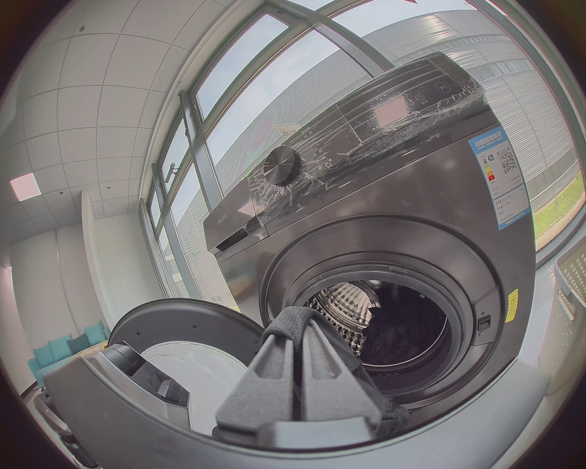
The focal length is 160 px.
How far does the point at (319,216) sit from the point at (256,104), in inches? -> around 52.2 in
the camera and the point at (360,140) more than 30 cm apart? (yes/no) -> no
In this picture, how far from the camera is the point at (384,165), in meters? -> around 0.156 m
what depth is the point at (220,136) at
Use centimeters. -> around 129.1 cm
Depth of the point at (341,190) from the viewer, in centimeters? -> around 18.9 cm
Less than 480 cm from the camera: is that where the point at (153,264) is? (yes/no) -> yes
